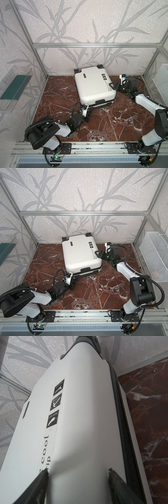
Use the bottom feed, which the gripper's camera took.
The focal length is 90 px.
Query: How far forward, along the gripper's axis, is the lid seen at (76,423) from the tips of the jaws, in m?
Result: Approximately 0.03 m.
